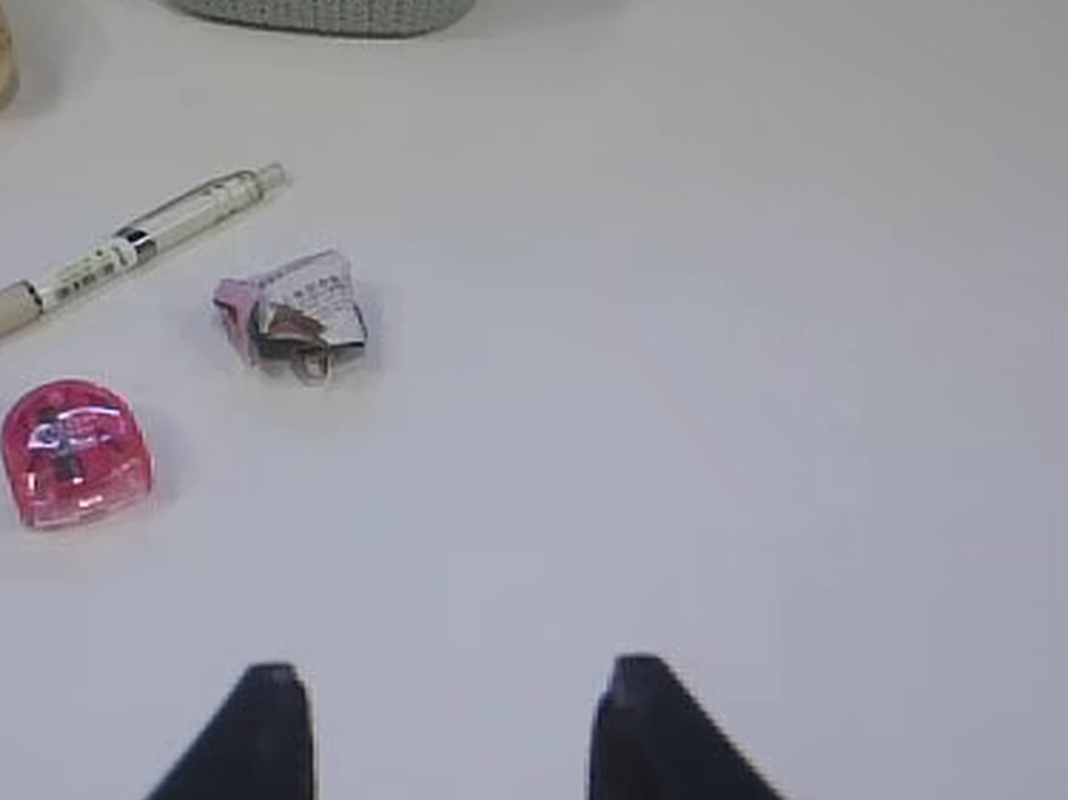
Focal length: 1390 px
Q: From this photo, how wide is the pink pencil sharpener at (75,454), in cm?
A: 4cm.
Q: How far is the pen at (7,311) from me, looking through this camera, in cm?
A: 42cm.
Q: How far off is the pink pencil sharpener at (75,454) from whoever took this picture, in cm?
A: 38cm.
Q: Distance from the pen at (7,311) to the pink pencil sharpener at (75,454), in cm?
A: 7cm.
